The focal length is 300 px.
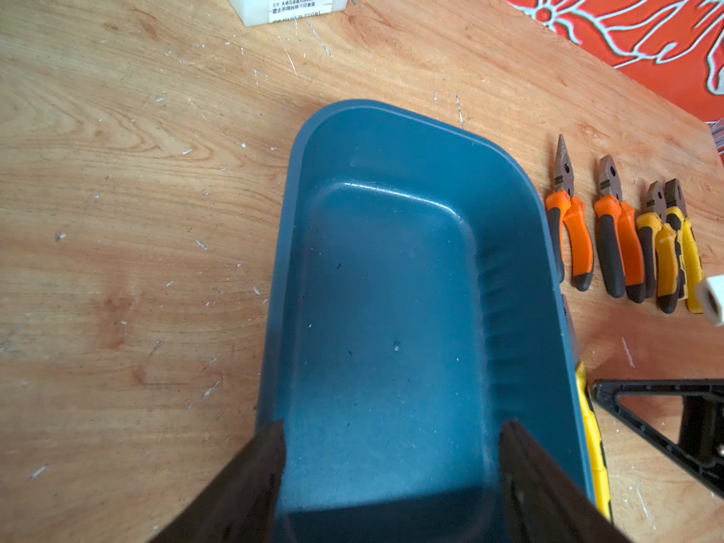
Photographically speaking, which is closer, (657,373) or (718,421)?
(718,421)

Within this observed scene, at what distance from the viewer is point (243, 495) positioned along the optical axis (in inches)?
2.75

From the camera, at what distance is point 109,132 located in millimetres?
186

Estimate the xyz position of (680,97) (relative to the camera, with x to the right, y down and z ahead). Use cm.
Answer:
(57.2, -29.3, 48.8)

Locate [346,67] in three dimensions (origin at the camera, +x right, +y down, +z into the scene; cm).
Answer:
(-1.2, -16.2, 25.6)

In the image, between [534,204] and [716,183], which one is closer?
[534,204]

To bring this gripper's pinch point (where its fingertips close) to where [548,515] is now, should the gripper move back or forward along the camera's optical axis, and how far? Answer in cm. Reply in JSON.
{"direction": "back", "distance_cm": 2.8}

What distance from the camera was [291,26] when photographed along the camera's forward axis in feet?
0.81

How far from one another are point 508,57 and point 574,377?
1.149 ft

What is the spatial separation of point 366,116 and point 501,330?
160 millimetres

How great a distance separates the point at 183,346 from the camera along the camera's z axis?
16.9 centimetres

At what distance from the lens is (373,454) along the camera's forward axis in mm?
180

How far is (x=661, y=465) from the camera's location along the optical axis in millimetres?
251

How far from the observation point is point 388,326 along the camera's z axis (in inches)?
7.99

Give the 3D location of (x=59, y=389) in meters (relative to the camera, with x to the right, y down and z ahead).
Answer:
(-0.135, 0.050, 0.151)

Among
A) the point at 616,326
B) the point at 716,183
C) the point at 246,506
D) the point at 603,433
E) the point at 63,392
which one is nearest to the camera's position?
the point at 246,506

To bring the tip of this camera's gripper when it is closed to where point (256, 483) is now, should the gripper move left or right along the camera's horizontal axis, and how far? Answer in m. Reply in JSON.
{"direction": "left", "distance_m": 0.033}

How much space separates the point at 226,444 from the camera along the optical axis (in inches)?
6.44

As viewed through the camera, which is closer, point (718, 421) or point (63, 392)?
point (63, 392)

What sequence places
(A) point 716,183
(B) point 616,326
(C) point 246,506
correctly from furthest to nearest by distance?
(A) point 716,183, (B) point 616,326, (C) point 246,506

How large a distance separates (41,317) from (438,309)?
214 mm

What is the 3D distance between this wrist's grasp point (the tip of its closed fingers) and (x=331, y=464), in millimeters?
96

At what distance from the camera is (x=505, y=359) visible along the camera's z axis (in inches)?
8.05

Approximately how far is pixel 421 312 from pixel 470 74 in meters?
0.26

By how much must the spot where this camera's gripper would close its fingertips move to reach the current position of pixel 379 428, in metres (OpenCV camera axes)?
(0.003, 0.040, 0.089)

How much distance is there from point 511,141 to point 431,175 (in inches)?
5.76

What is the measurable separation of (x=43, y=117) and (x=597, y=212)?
1.492 ft
